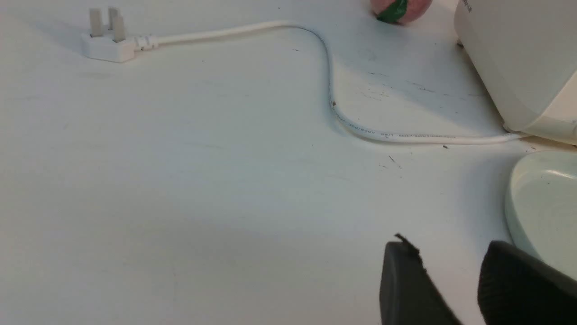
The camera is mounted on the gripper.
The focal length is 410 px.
Input: What distance separates the plate at pixel [541, 199] from the camera?
Output: 33.0 centimetres
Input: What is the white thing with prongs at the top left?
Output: A power plug
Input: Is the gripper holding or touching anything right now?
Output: No, the gripper doesn't appear to be holding anything.
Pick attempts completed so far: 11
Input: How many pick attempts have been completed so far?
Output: So far, 11 pick attempts have been completed.
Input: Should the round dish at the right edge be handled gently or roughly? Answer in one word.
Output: Gently
Input: Work out how far the spot at [235, 167] is from the camera's viewpoint.
Output: 26.9 centimetres
